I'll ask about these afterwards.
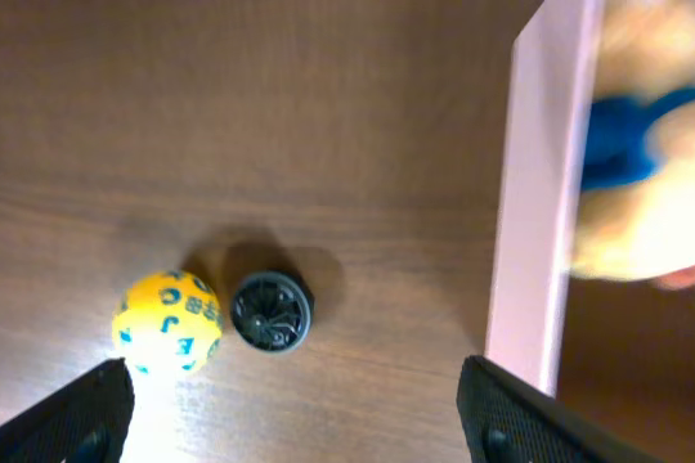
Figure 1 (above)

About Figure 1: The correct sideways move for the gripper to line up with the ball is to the left.
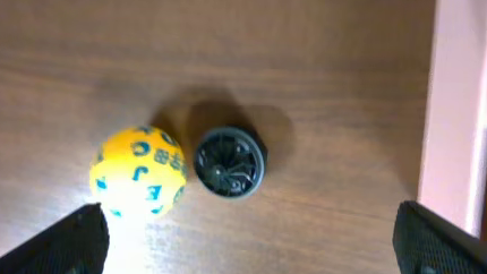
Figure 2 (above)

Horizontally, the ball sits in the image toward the left.
